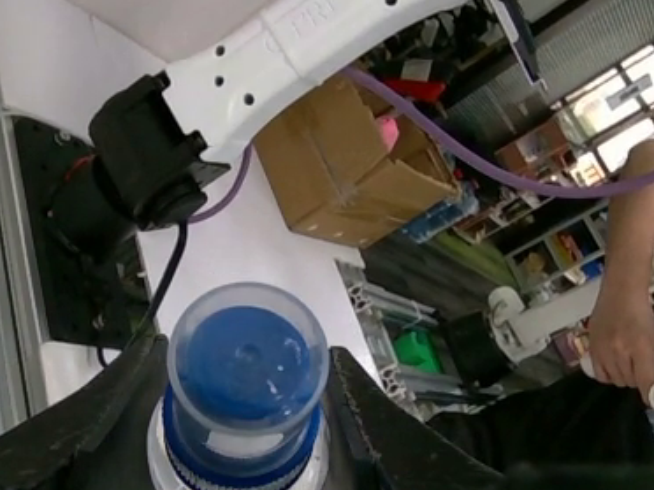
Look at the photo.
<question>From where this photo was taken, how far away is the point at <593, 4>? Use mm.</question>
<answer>4292 mm</answer>
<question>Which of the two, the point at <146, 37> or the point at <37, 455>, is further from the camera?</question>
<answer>the point at <146, 37></answer>
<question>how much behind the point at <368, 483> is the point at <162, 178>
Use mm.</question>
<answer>365 mm</answer>
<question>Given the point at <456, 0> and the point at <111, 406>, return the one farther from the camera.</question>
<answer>the point at <456, 0></answer>
